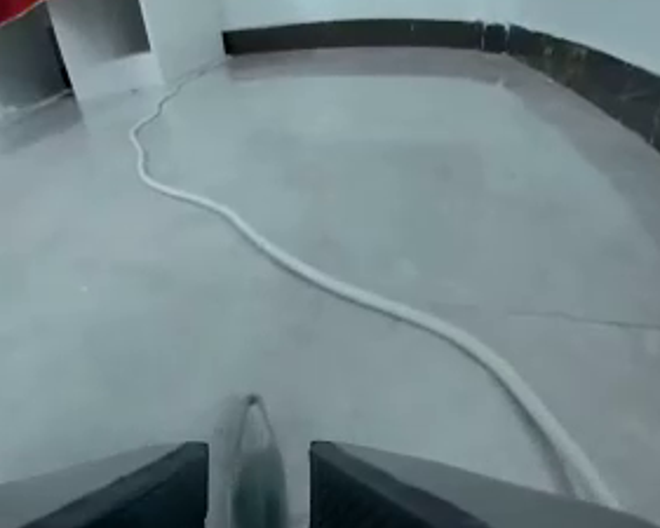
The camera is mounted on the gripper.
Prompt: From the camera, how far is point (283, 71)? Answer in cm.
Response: ~78.0 centimetres.

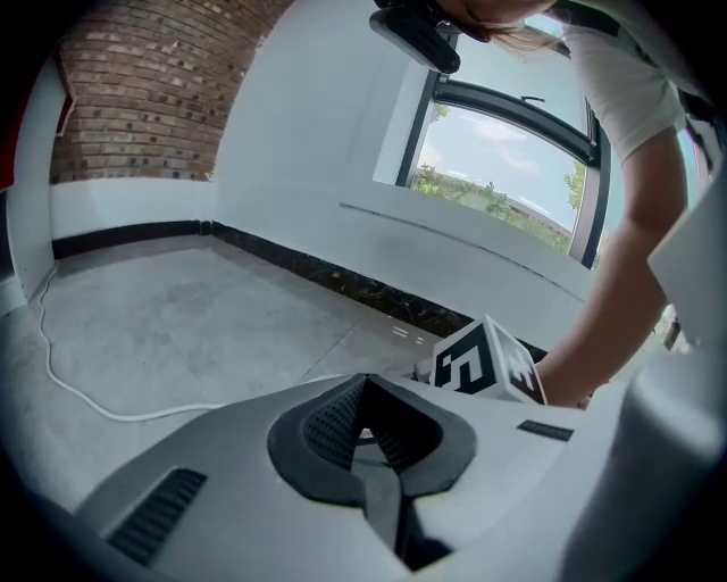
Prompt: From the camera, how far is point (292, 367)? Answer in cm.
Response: ~27.8 centimetres.

